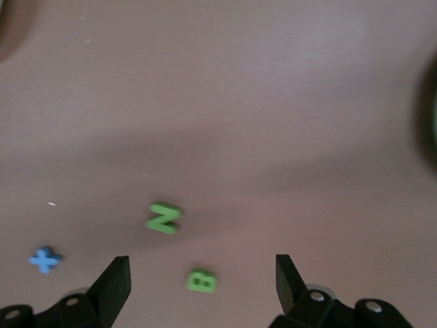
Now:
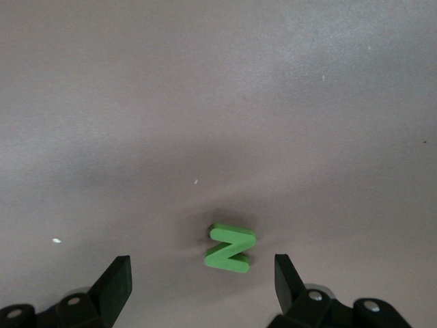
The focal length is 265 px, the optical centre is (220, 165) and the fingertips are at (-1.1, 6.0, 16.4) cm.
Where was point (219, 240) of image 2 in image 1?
[156, 212]
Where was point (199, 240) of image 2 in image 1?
[144, 210]
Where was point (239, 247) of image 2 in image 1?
[169, 218]
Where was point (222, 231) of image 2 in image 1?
[158, 207]
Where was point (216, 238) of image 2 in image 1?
[153, 210]
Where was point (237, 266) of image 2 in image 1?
[166, 229]
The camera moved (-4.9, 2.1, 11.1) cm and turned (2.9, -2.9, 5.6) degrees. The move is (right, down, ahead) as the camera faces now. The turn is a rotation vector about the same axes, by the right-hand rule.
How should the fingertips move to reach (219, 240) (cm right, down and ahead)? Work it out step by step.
Same point in image 1: (156, 212)
Lens distortion: small
Without the rotation = (156, 212) rotated by (-2.9, 2.9, -5.6) degrees = (175, 231)
Parallax in x = 175 − 219 = -44 px
Pixels from centre = 175 − 220 = -45 px
Depth = (focal length × move right − pixels from centre × move ahead) ÷ parallax = (265 × (-4.9) − (-45) × 11.1) ÷ (-44) = (-1298.5 − (-499.5)) ÷ (-44) = -799 ÷ (-44) = 18.2 cm
Right of the camera = (x − centre x) × depth ÷ focal length = (219 − 220) × 18.2 ÷ 265 = -0.1 cm
Down from the camera = (y − centre y) × depth ÷ focal length = (240 − 165) × 18.2 ÷ 265 = 5.2 cm
From the fingertips = (right, down, depth) − fingertips = (-0.1, 5.2, 18.2) − (-1.1, 6.0, 16.4) = (1.0, -0.8, 1.8) cm
Between the fingers? no
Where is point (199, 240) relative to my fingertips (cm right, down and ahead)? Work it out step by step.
Same point in image 1: (144, 210)
Lens distortion: small
Without the rotation = (144, 210) rotated by (-2.9, 2.9, -5.6) degrees = (163, 230)
Parallax in x = 163 − 199 = -36 px
Pixels from centre = 163 − 220 = -57 px
Depth = (focal length × move right − pixels from centre × move ahead) ÷ parallax = (265 × (-4.9) − (-57) × 11.1) ÷ (-36) = (-1298.5 − (-632.7)) ÷ (-36) = -665.8 ÷ (-36) = 18.5 cm
Right of the camera = (x − centre x) × depth ÷ focal length = (199 − 220) × 18.5 ÷ 265 = -1.5 cm
Down from the camera = (y − centre y) × depth ÷ focal length = (240 − 165) × 18.5 ÷ 265 = 5.2 cm
From the fingertips = (right, down, depth) − fingertips = (-1.5, 5.2, 18.5) − (-1.1, 6.0, 16.4) = (-0.4, -0.8, 2.1) cm
Between the fingers? no
